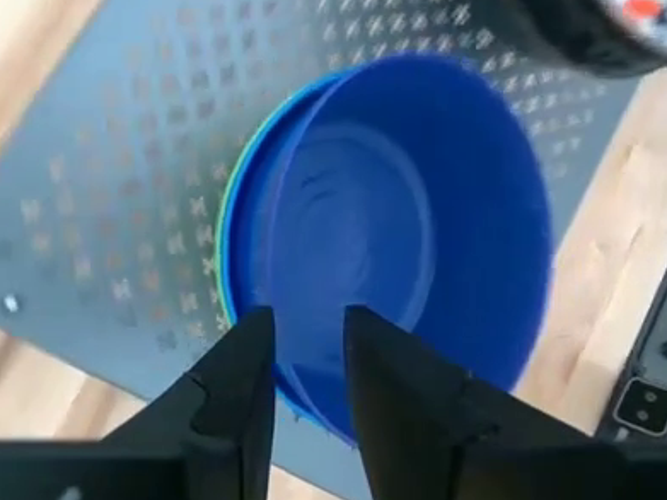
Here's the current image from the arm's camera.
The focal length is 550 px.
### Estimate the distance between the camera and the point at column 360, row 473.
240 mm

### The point at column 335, row 11 vs the point at column 11, row 362, which is nearer the lens?
The point at column 335, row 11

### Report the depth value at the point at column 301, row 429.
226 mm

### Tell me how far into the scene the point at column 137, row 28 sits, measured from the camera.
186 mm

